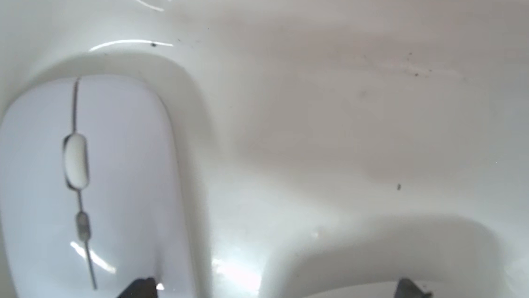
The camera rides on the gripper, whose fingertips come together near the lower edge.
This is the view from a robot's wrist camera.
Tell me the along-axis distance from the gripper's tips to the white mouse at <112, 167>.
1.6 centimetres
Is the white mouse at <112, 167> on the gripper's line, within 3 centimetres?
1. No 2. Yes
1
